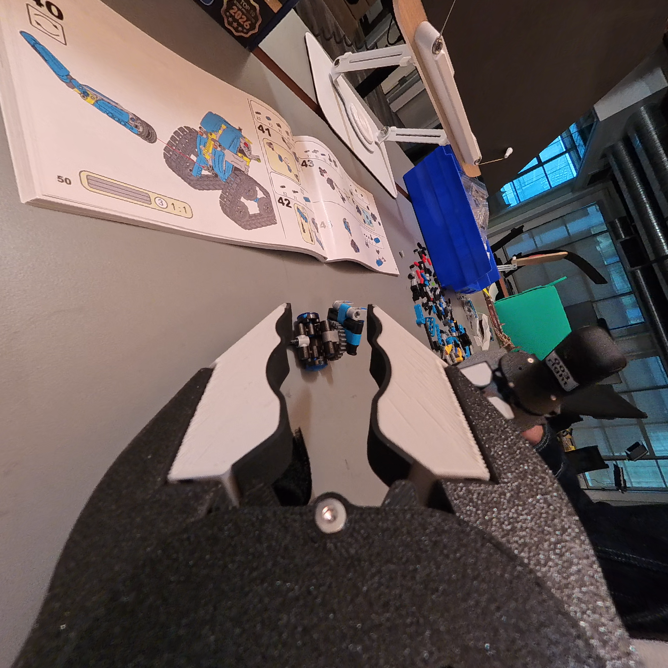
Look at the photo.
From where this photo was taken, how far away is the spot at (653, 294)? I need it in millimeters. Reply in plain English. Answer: About 4727 mm.
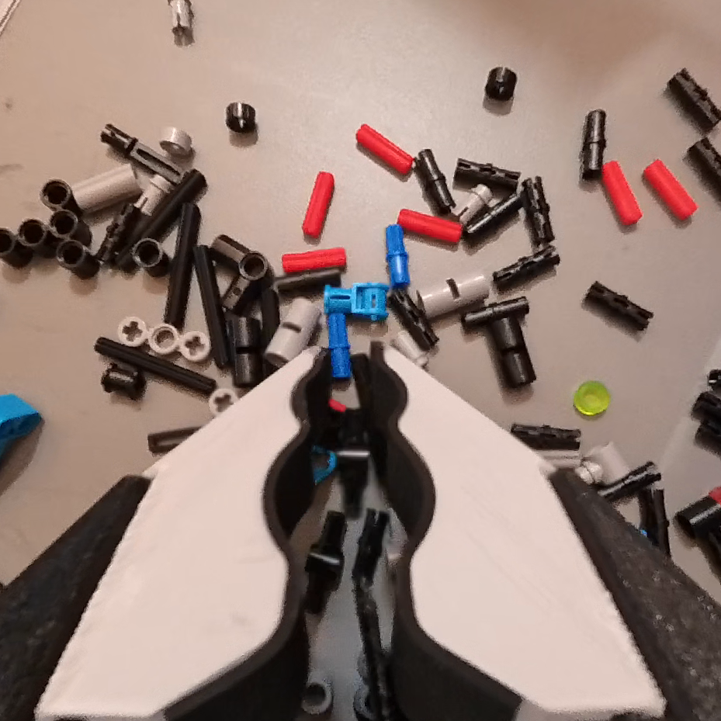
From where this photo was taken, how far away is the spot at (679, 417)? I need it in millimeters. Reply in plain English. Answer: About 150 mm.
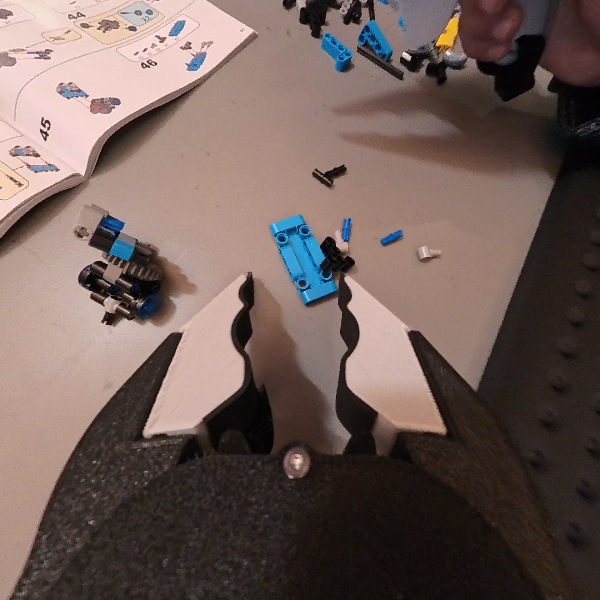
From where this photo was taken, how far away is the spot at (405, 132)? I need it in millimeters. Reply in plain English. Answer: About 203 mm.
